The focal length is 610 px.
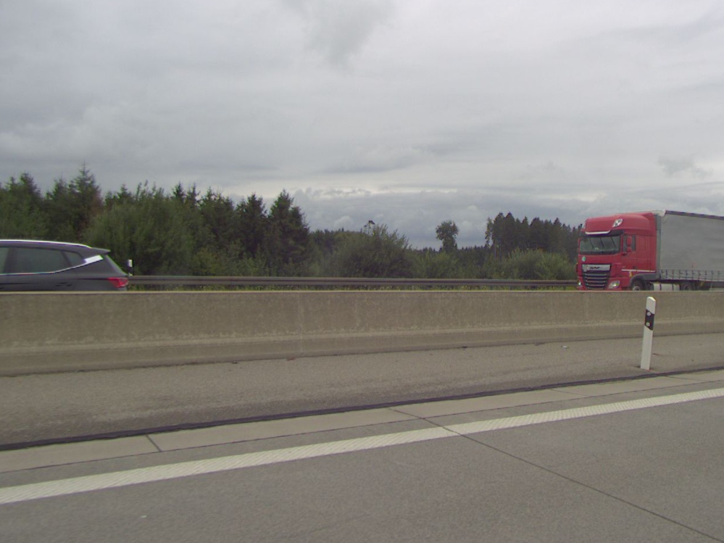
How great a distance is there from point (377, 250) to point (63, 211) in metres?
26.7

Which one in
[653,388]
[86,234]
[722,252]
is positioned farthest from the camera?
[86,234]

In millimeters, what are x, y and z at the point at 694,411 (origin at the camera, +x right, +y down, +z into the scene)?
(3564, 1446, 6368)

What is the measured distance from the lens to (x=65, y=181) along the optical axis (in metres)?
52.7

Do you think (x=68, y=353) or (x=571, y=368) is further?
(x=571, y=368)

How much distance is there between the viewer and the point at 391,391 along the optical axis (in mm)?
7108

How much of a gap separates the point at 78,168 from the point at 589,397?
53.0 meters

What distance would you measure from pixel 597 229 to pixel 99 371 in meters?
26.4

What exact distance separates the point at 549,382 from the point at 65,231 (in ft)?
158

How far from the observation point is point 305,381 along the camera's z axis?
733 cm

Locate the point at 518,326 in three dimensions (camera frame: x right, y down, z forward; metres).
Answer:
(2.76, 0.93, 10.63)

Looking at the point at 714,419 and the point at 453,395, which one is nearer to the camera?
the point at 714,419

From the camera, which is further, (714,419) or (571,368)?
(571,368)

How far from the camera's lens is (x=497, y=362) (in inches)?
343

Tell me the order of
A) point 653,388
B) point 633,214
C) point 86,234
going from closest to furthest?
point 653,388 → point 633,214 → point 86,234

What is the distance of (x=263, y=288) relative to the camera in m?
8.51

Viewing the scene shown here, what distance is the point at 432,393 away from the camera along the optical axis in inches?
289

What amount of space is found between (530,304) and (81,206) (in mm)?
48234

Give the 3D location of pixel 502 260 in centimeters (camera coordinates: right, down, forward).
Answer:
(1642, -129, 7020)

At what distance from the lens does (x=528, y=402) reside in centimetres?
664

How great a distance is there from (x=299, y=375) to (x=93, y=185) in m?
50.5

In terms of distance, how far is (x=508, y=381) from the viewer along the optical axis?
25.8ft

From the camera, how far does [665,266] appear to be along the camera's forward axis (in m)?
28.2
